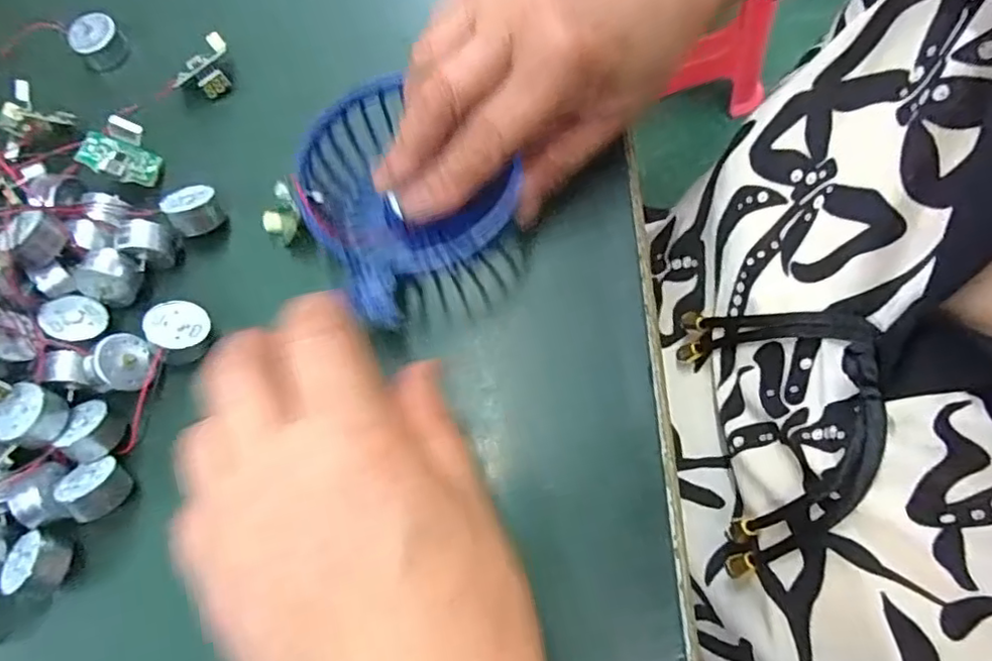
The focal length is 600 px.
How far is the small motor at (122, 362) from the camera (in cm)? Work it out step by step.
Edge pixels: (89, 360), (155, 360)
Actual size ~ 2.7 cm
Size in the image = 155 - 89 = 66 px
Distance = focal length * actual size / size in the image = 600 * 2.7 / 66 = 24.5 cm
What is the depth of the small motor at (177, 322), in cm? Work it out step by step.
Edge pixels: (141, 325), (212, 325)
Actual size ~ 3.0 cm
Size in the image = 212 - 141 = 71 px
Distance = focal length * actual size / size in the image = 600 * 3.0 / 71 = 25.4 cm
